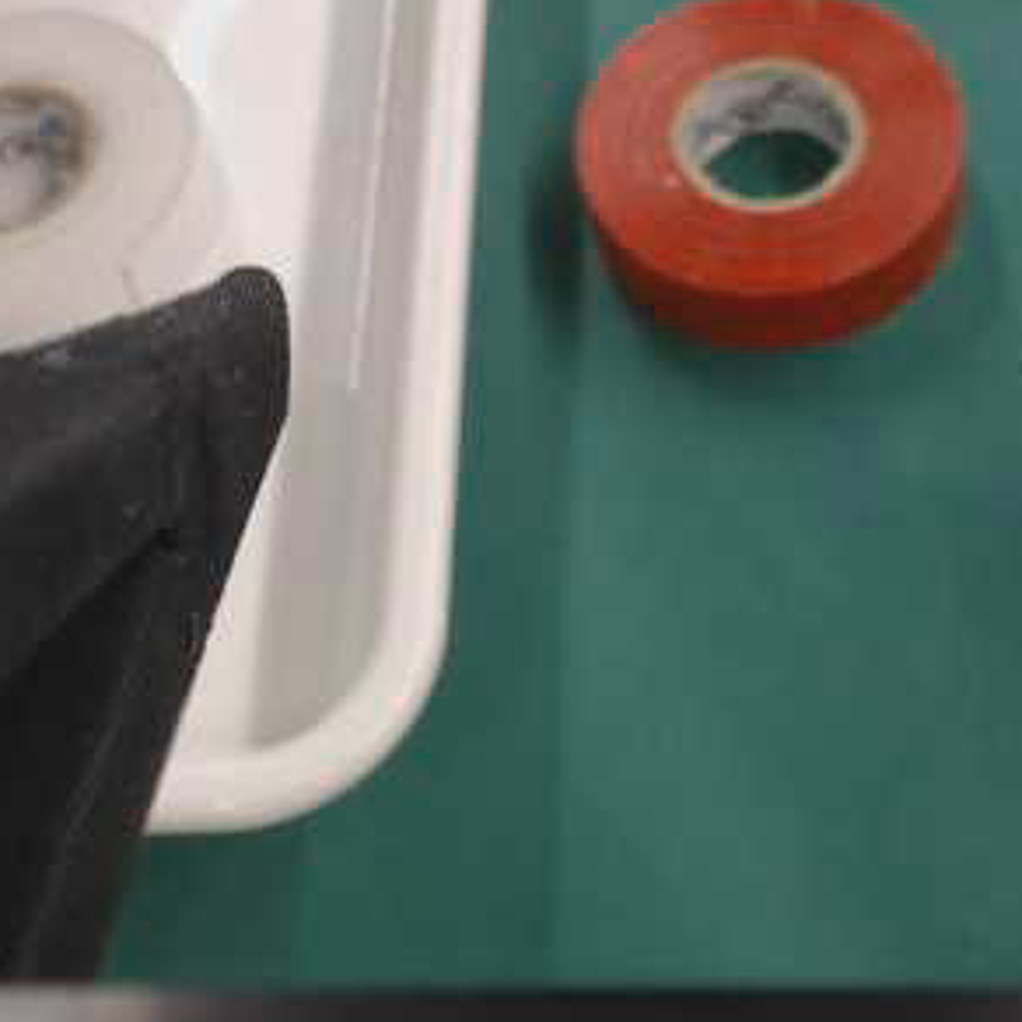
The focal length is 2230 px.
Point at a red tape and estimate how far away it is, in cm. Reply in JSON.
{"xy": [729, 267], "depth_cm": 40.9}
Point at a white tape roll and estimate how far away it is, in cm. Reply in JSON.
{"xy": [19, 187], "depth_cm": 44.7}
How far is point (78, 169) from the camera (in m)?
0.438
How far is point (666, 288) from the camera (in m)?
0.412
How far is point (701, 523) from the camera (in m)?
0.400
